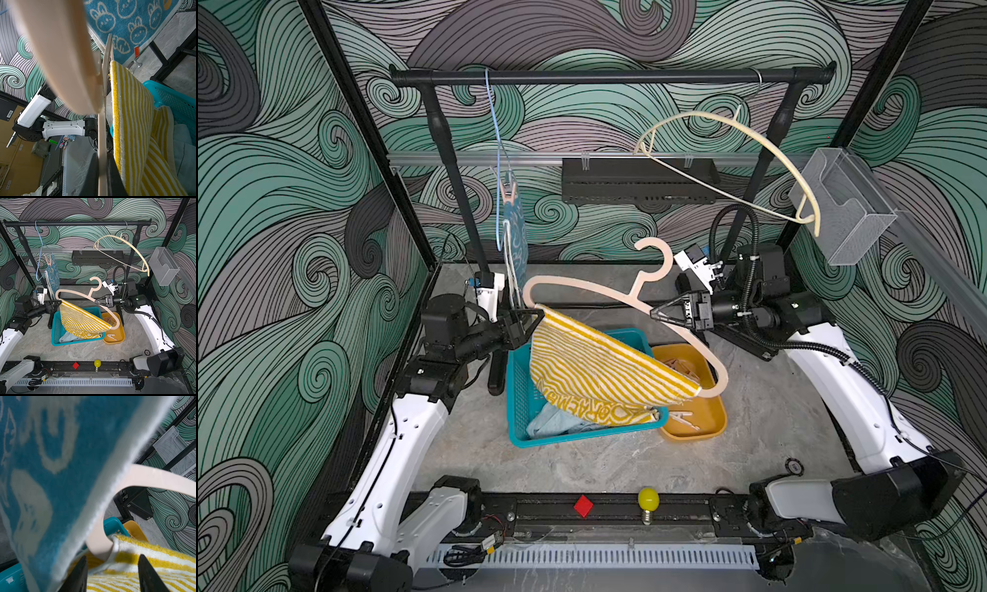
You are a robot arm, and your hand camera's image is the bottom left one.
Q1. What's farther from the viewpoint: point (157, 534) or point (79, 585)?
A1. Point (157, 534) is further.

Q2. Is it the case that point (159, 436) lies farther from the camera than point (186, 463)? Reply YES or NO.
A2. YES

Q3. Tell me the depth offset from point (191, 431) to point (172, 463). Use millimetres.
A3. -208 mm.

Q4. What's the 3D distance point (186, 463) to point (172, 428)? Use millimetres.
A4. Roughly 229 mm.

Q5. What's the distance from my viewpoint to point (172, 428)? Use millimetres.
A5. Looks like 632 mm.

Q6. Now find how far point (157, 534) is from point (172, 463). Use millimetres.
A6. About 460 mm.

